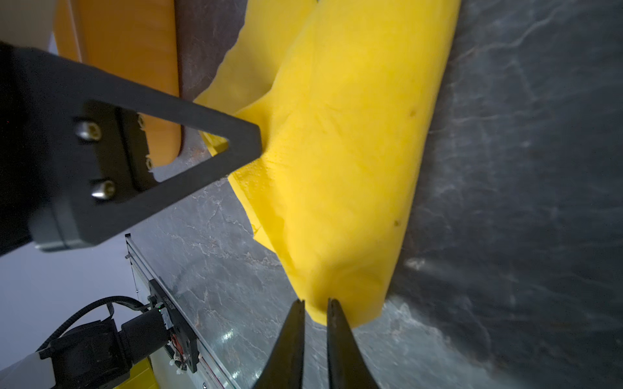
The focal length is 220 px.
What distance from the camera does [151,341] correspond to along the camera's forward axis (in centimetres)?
34.8

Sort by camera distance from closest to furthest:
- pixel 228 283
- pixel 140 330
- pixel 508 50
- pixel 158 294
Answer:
1. pixel 508 50
2. pixel 228 283
3. pixel 140 330
4. pixel 158 294

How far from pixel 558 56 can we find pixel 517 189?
0.035 m

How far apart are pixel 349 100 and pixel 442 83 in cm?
3.2

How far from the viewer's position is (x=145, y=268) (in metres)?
0.486

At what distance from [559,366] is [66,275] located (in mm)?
828

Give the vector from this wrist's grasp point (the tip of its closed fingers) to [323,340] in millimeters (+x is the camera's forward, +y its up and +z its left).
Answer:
(46, -42, -6)

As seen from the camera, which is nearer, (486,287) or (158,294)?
(486,287)

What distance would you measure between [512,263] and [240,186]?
119 millimetres

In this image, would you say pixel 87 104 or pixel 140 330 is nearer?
pixel 87 104

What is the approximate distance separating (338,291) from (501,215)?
2.57 inches

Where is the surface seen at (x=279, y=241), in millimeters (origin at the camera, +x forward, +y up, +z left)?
(117, -28, 19)

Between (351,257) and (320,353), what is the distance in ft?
0.300

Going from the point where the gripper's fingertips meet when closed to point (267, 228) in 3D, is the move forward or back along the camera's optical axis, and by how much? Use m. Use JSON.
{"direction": "forward", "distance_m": 0.024}

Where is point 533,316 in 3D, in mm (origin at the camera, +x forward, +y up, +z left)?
(71, -40, -71)

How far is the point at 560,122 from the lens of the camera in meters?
0.060

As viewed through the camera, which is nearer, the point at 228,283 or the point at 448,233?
the point at 448,233

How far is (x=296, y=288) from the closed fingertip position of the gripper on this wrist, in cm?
2.0

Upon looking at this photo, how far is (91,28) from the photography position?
0.151 meters

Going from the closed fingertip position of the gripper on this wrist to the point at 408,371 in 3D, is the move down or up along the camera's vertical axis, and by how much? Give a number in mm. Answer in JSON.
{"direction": "down", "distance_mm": 32}

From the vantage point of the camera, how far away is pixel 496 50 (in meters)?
0.066

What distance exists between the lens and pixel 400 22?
69 mm

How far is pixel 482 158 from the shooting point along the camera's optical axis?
0.072 meters

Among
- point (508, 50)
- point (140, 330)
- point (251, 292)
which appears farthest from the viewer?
point (140, 330)

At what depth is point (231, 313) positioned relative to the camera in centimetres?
22.5

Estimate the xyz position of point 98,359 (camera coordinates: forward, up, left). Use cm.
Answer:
(29.2, -21.5, 29.0)

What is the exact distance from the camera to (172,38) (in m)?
0.193
